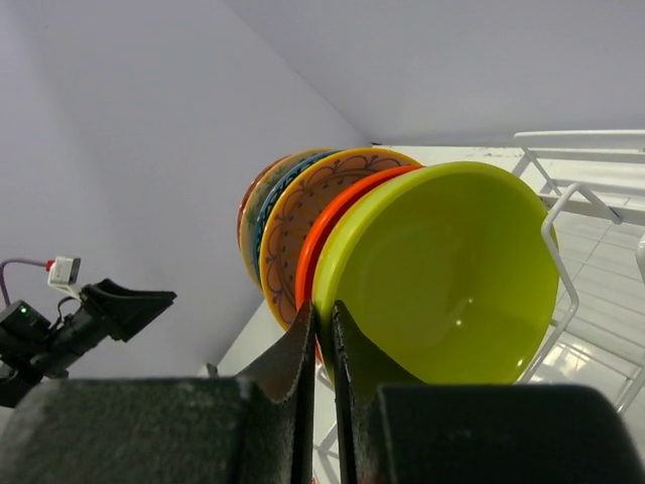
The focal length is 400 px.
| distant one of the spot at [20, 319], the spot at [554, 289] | spot at [20, 319] |
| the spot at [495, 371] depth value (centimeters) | 17.2 |
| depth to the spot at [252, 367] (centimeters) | 8.5 |
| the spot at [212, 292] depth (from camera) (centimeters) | 100.7 |
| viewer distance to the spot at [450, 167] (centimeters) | 14.2 |
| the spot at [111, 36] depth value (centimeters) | 80.8 |
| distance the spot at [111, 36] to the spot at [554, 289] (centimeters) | 95.9 |
